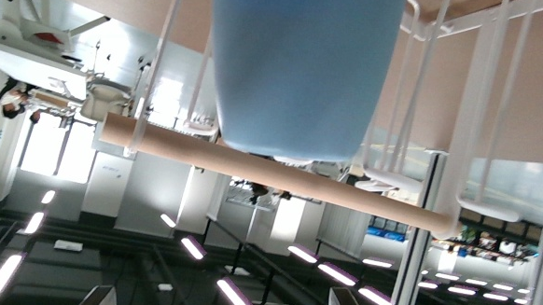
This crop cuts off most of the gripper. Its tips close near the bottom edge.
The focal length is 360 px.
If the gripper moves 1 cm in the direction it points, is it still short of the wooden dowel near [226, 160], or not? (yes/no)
Yes
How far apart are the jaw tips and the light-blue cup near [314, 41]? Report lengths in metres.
It's 0.120 m.
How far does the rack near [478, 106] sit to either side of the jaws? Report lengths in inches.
Maybe 6.9 in right.
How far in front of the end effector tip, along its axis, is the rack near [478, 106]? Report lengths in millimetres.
102 mm more.
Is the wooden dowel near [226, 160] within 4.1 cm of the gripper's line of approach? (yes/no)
No
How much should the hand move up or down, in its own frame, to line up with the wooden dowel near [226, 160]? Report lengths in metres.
The gripper should go 0.058 m up.
